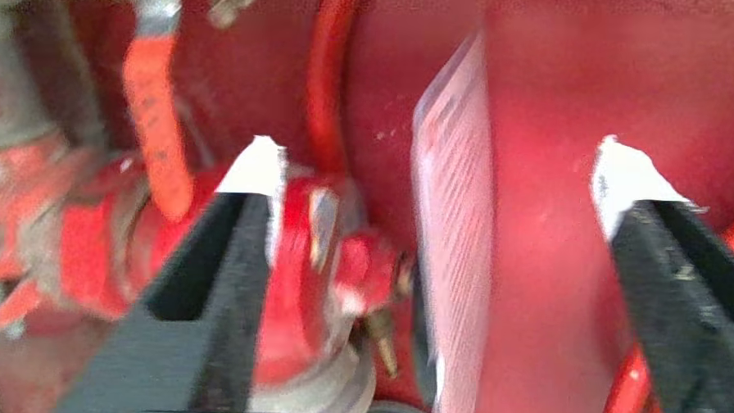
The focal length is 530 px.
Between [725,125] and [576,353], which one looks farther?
[576,353]

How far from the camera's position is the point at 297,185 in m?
0.244

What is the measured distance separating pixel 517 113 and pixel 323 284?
134mm

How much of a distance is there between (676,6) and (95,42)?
0.337m

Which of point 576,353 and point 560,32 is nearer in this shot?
point 560,32

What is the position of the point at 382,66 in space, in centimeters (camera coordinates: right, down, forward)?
(0.9, -7.6, 28.6)

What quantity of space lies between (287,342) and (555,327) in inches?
7.21

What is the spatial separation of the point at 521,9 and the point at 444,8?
0.125 feet

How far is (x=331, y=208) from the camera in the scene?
0.244m

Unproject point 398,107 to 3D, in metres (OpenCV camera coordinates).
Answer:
(0.019, -0.056, 0.296)

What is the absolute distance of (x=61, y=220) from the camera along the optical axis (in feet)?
0.884

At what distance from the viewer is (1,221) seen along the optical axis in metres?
0.276

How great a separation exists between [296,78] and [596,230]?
193 millimetres

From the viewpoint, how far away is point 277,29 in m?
0.300

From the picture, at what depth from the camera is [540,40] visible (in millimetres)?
253

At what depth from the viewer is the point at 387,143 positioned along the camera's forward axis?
30.8 cm

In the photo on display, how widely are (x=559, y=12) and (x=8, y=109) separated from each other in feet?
0.889

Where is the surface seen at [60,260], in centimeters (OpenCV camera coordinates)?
(-14.9, 2.6, 26.9)

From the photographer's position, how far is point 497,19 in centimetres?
25.5

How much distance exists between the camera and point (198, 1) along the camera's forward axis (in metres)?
0.306

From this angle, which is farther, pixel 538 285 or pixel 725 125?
pixel 538 285
